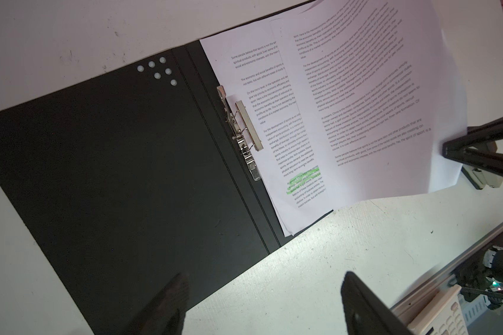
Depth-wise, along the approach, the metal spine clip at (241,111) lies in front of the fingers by 21.5 centimeters.
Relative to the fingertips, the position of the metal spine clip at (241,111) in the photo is higher.
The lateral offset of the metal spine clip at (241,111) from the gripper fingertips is 2.3 centimeters left.
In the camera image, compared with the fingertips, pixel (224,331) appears lower.
